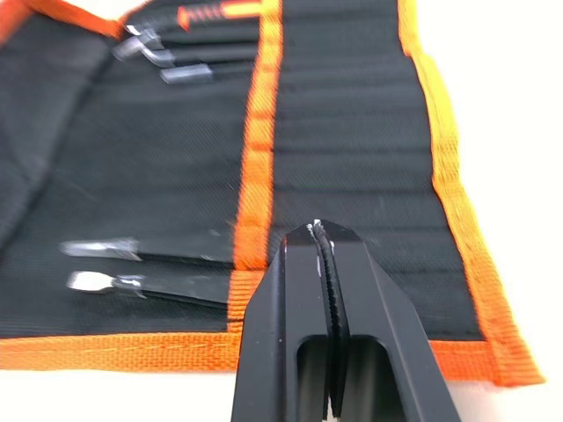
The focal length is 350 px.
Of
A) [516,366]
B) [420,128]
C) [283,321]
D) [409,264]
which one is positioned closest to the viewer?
[283,321]

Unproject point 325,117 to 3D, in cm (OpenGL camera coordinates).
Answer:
(1.7, 3.8, -14.5)

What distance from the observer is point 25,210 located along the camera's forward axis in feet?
0.457

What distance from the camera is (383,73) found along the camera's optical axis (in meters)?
0.160

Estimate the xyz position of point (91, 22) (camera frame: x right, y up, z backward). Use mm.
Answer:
(-105, 103, -192)

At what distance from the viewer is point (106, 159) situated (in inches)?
5.60

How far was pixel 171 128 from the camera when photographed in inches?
5.75

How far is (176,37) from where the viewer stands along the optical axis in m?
0.187

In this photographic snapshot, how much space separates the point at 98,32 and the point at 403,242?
0.197m

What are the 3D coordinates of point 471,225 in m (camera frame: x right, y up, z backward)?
(0.059, -0.005, -0.108)

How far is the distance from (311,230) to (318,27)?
0.134 metres

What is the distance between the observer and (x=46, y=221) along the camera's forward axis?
5.29 inches

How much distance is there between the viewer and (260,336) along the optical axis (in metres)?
0.059

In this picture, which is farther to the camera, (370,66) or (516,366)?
(370,66)

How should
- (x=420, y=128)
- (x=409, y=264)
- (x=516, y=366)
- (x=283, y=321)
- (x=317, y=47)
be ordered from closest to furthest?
(x=283, y=321)
(x=516, y=366)
(x=409, y=264)
(x=420, y=128)
(x=317, y=47)

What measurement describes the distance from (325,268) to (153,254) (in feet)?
0.212

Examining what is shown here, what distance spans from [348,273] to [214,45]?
158mm

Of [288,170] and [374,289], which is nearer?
[374,289]

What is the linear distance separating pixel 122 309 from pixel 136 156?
61 mm

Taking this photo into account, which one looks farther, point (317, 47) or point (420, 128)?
point (317, 47)

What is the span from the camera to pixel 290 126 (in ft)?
0.454

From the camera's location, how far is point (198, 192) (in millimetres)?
127

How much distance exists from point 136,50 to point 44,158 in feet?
0.263
